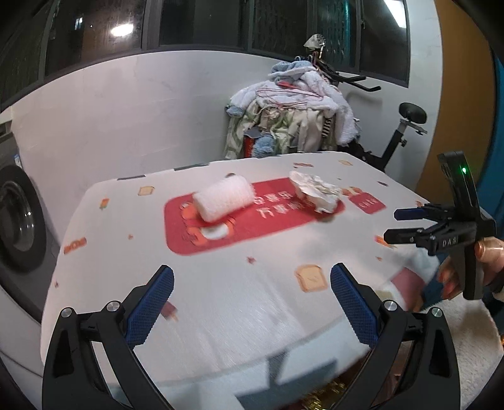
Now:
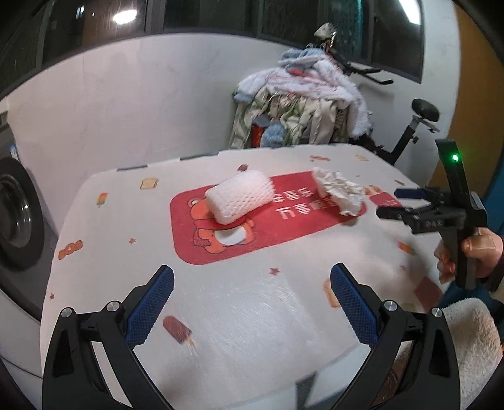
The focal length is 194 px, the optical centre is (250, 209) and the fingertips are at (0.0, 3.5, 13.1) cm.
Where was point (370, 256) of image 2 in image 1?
[346, 248]
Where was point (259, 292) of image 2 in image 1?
[237, 277]
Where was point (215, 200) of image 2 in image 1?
[201, 202]
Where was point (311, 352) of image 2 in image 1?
[282, 331]
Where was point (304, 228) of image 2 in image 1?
[281, 225]
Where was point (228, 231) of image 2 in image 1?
[213, 227]
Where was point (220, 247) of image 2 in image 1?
[205, 241]
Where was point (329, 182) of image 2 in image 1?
[305, 184]
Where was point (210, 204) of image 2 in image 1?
[197, 206]
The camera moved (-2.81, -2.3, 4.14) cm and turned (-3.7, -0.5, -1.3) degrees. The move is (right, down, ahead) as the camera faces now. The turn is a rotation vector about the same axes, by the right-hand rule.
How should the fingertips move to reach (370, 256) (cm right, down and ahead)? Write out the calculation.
Same point in image 1: (346, 248)
Lens distortion: too large to triangulate
Estimated depth ≈ 25.9 cm
Right of the camera ≈ 19.1 cm
Down from the camera ≈ 7.4 cm
From the fingertips = (right, down, depth) - fingertips = (19.1, 7.4, 25.9) - (0.0, 3.5, 13.1) = (19.1, 3.9, 12.8) cm
Between the fingers? no
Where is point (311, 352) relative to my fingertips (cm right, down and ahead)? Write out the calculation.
Same point in image 1: (282, 331)
Lens distortion: too large to triangulate
Estimated depth ≈ 15.8 cm
Right of the camera ≈ 6.5 cm
Down from the camera ≈ 15.2 cm
From the fingertips = (right, down, depth) - fingertips = (6.5, 15.2, 15.8) - (0.0, 3.5, 13.1) = (6.5, 11.7, 2.7) cm
Between the fingers? no
